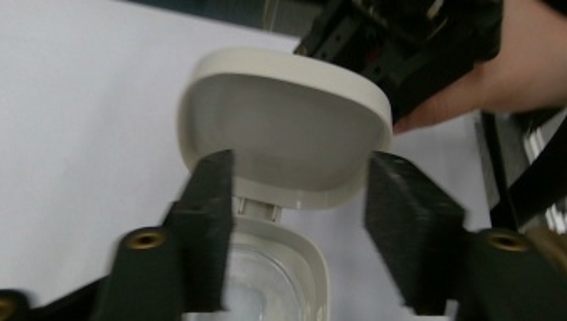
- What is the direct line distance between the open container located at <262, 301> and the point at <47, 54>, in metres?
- In the real scene, the open container located at <262, 301> and the point at <47, 54> are separated by 0.280 metres, point to point.
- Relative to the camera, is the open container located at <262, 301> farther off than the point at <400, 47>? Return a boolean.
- True
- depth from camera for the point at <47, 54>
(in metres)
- The z-distance from the camera to the point at <47, 54> is 0.313 metres.
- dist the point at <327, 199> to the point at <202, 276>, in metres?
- A straight line from the point at <327, 199> to the point at <202, 276> would be 0.091 metres long.
